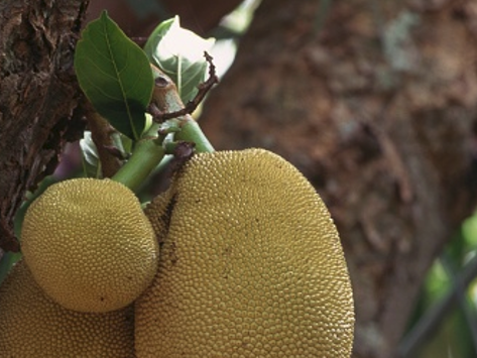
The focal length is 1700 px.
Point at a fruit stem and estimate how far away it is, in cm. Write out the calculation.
Location: (175, 113)
Edges: (151, 66), (202, 151)
Size in the image = sqrt((202 - 151)^2 + (151 - 66)^2) = 99 px
Actual size ≈ 12.5 cm
Distance from the camera = focal length * actual size / size in the image = 1700 * 12.5 / 99 = 214.6 cm
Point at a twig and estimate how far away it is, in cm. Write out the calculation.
Location: (190, 103)
Edges: (156, 122), (217, 75)
Size in the image = sqrt((217 - 156)^2 + (122 - 75)^2) = 77 px
Actual size ≈ 9.4 cm
Distance from the camera = focal length * actual size / size in the image = 1700 * 9.4 / 77 = 207.5 cm
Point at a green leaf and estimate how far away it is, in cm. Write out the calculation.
Location: (114, 76)
Edges: (94, 20), (137, 138)
Size in the image = sqrt((137 - 94)^2 + (138 - 20)^2) = 126 px
Actual size ≈ 14.9 cm
Distance from the camera = focal length * actual size / size in the image = 1700 * 14.9 / 126 = 201.0 cm
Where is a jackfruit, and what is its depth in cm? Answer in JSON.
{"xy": [244, 299], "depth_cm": 193.9}
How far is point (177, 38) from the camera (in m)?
2.29
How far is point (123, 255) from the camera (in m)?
1.96
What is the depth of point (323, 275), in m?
1.98
